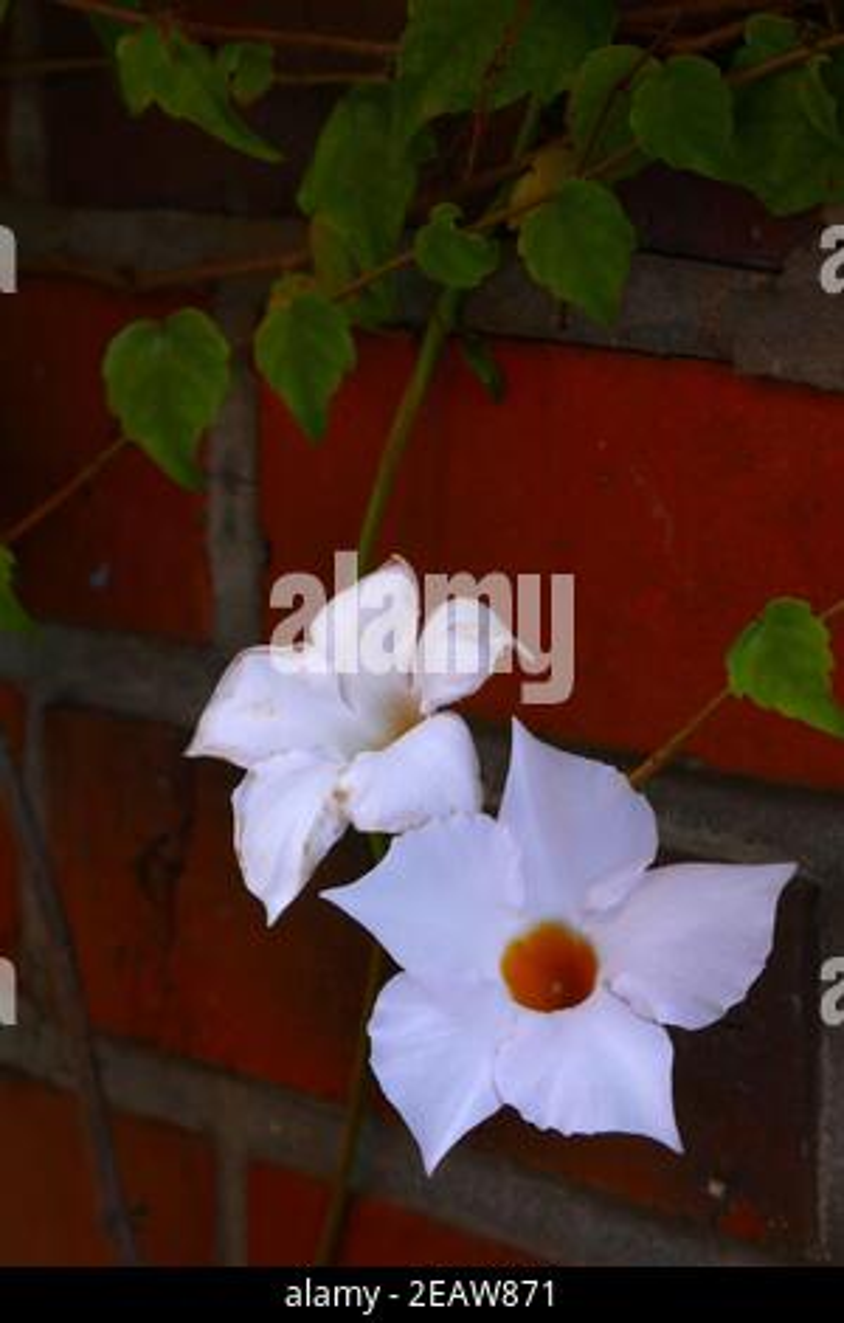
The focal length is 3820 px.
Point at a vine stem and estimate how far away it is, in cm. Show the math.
Pixel: (367, 561)
Opposite edges: (324, 1262), (527, 105)
Apparent size = sqrt((527 - 324)**2 + (1262 - 105)**2) = 1175 px
Actual size ~ 19.6 cm
Distance from the camera = focal length * actual size / apparent size = 3820 * 19.6 / 1175 = 63.7 cm
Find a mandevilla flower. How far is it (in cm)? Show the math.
Pixel: (552, 955)
Opposite edges: (372, 1051), (789, 865)
Apparent size = sqrt((789 - 372)**2 + (1051 - 865)**2) = 457 px
Actual size ~ 6.8 cm
Distance from the camera = focal length * actual size / apparent size = 3820 * 6.8 / 457 = 56.8 cm
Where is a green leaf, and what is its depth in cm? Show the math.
Pixel: (361, 192)
Opposite edges: (353, 311), (367, 88)
Apparent size = sqrt((367 - 353)**2 + (311 - 88)**2) = 223 px
Actual size ~ 3.6 cm
Distance from the camera = focal length * actual size / apparent size = 3820 * 3.6 / 223 = 61.7 cm
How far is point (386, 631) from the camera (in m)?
0.590
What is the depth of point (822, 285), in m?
0.601
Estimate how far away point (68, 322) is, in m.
0.696
